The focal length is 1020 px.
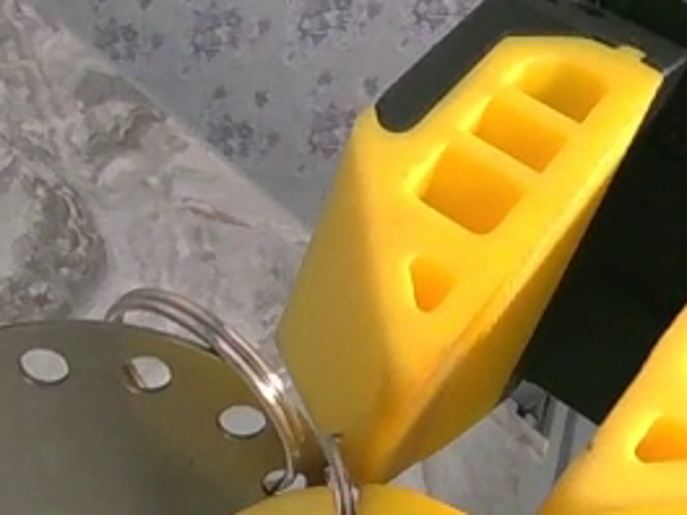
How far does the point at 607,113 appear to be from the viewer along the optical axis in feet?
0.412

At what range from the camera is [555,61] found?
13.0cm

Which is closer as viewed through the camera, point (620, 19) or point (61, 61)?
point (620, 19)

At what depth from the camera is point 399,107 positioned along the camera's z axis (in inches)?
4.76

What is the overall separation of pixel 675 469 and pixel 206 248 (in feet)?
1.786

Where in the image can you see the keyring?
[180,323]

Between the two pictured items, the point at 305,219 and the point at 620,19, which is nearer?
the point at 620,19

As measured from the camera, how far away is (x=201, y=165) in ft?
2.229

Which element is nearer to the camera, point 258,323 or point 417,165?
point 417,165

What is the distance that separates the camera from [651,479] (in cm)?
9.2

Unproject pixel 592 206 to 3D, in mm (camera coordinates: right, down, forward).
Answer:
(30, -6, 125)

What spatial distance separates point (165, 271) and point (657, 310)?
0.452 meters

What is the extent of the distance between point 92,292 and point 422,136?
1.469 ft

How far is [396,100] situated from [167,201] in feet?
1.721

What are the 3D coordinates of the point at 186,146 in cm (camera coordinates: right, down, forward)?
(-10.6, -7.5, 68.3)

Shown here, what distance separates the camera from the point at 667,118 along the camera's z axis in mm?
152

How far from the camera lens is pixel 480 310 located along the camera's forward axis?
0.344 feet

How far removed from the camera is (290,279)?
25.85 inches
